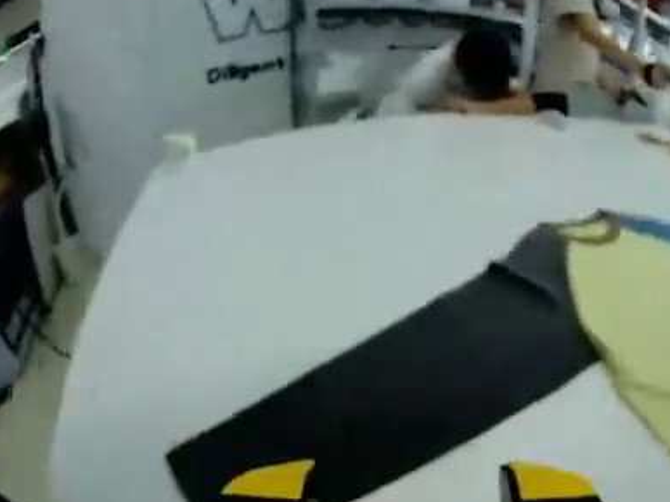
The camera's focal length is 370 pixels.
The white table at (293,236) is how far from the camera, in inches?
16.5 inches

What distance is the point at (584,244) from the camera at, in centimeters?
33.0 centimeters

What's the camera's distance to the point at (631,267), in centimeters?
28.7 centimeters

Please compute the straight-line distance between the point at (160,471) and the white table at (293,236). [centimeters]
28.3 centimeters

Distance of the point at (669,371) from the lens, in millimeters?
181 millimeters

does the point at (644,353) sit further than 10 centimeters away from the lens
yes

